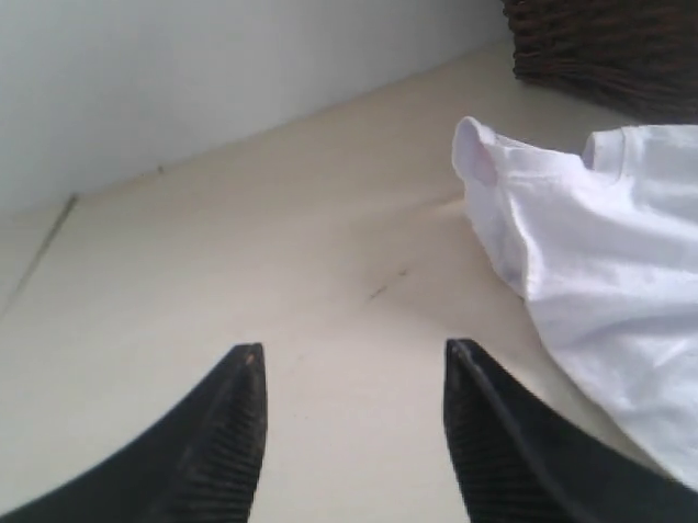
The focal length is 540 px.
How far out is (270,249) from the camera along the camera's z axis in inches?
18.64

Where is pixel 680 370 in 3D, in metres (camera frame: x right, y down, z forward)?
(0.157, 0.051, 0.261)

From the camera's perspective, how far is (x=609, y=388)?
271 millimetres

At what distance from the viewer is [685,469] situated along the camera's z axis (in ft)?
0.778

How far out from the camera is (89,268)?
0.551 m

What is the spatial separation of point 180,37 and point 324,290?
1.199ft

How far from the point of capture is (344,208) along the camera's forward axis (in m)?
0.483

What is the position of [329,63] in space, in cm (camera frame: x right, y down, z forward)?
(-2.3, -23.4, 62.8)

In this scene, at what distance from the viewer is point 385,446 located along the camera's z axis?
0.977 feet

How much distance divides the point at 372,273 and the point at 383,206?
84 mm

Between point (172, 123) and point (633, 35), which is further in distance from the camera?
point (172, 123)

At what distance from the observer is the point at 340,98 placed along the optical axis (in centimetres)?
65.8

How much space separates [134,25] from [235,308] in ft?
1.174

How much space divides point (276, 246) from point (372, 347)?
0.161m

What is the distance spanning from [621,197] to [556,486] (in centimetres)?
28.8

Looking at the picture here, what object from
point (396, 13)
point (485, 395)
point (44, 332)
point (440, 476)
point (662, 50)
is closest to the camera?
point (485, 395)

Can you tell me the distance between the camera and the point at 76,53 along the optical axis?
588 millimetres

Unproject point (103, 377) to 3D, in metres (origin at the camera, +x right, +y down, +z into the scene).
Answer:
(-0.184, 0.087, 0.413)

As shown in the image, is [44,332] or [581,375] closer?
[581,375]

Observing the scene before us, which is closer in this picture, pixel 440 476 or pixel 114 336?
pixel 440 476

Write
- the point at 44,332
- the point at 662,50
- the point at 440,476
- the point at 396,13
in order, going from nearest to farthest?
the point at 440,476 → the point at 662,50 → the point at 44,332 → the point at 396,13

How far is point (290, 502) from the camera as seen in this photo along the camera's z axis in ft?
0.956

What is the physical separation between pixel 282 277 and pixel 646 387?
265 millimetres
